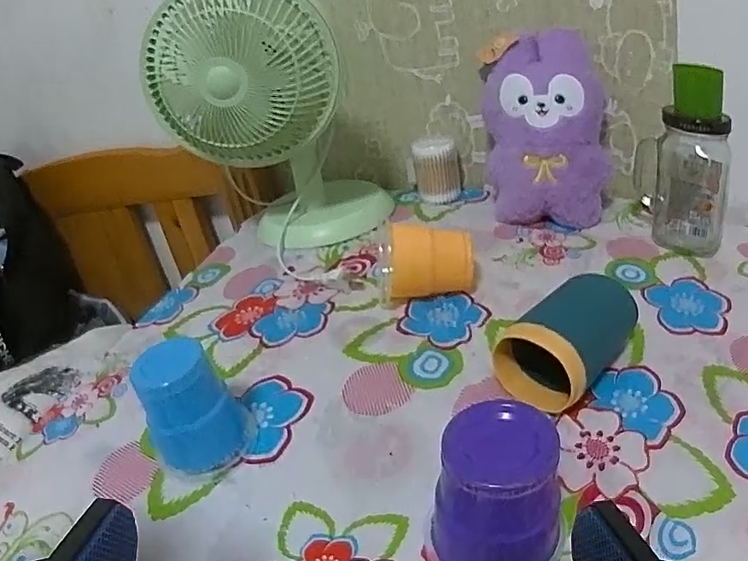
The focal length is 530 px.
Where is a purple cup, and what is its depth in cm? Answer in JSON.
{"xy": [496, 508], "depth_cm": 21.4}
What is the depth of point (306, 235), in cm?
60.4
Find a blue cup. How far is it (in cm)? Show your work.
Pixel: (197, 423)
Edges: (168, 339), (216, 470)
Apparent size = √((216 − 168)² + (470 − 339)²) = 140 px
Actual size ≈ 9.3 cm
Depth = focal length × actual size / apparent size = 530 × 9.3 / 140 = 35.2 cm
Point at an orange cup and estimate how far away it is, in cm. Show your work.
Pixel: (430, 261)
Edges: (390, 261), (474, 261)
Apparent size = 474 − 390 = 84 px
Actual size ≈ 7.3 cm
Depth = focal length × actual size / apparent size = 530 × 7.3 / 84 = 46.1 cm
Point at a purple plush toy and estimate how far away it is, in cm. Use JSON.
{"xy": [549, 165], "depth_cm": 49.7}
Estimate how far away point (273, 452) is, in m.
0.36
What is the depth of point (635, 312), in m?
0.35
